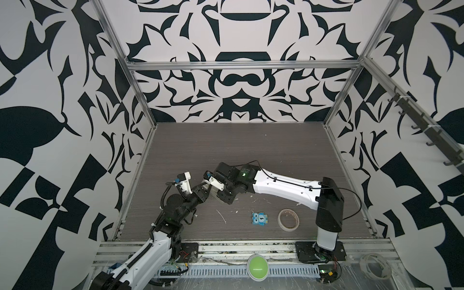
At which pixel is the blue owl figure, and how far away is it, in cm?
(261, 218), 82.8 cm
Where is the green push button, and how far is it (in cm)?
(257, 266), 70.5 cm
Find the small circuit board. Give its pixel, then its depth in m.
(327, 273), 0.717 m
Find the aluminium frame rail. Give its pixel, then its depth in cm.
(186, 63), 95.1 cm
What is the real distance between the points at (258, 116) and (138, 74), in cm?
75.6
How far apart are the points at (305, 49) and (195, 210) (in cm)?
90.6
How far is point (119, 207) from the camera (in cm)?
92.5
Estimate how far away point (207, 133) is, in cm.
123.2
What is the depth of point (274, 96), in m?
1.112
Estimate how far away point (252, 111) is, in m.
1.218
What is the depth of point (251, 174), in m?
0.556
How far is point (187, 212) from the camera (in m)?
0.691
